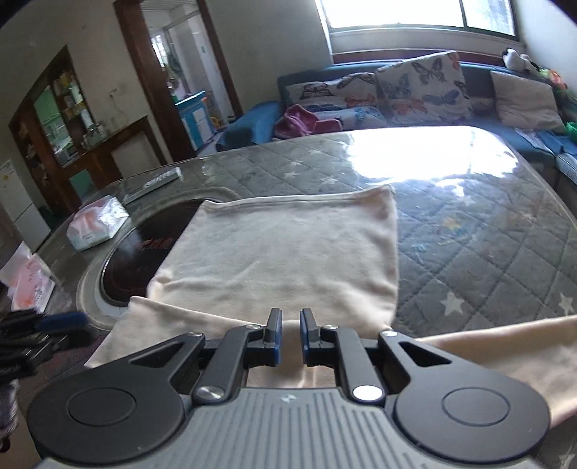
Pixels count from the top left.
**Could you estimate how far the table at (487,235) is from the camera?
A. 68.9 centimeters
B. 39.7 centimeters
C. 119.6 centimeters
D. 22.8 centimeters**
D

**Estimate the camera's range to the point at (353,364).
A. 6.7 centimeters
B. 1.8 centimeters
C. 3.5 centimeters**
A

**Compare the depth of the point at (218,39) and the point at (144,335). Which is farther?
A. the point at (144,335)
B. the point at (218,39)**
B

**Work out how far the point at (220,378) is from the camera's viewpoint.
A. 6.2 centimeters
B. 13.5 centimeters**
A

**I'd like to know the distance between the point at (191,184) and the table at (487,235).
A. 206.2 centimeters
B. 51.8 centimeters
C. 103.4 centimeters**
B

